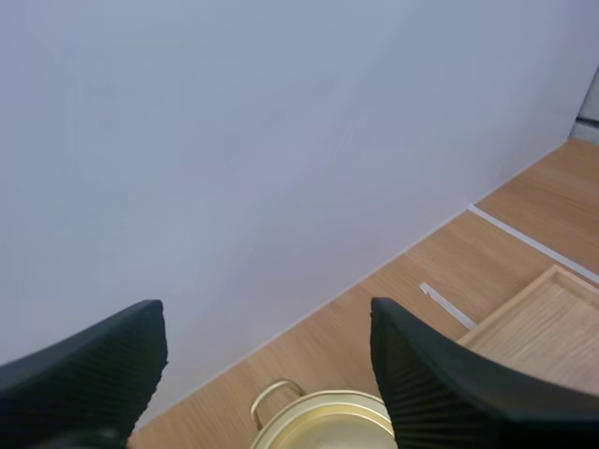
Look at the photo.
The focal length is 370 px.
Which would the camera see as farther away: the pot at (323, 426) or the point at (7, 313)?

pot at (323, 426)

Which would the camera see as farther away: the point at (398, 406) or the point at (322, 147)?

point at (322, 147)

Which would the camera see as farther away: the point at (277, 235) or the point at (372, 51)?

point at (277, 235)

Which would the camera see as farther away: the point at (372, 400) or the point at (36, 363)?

point at (372, 400)

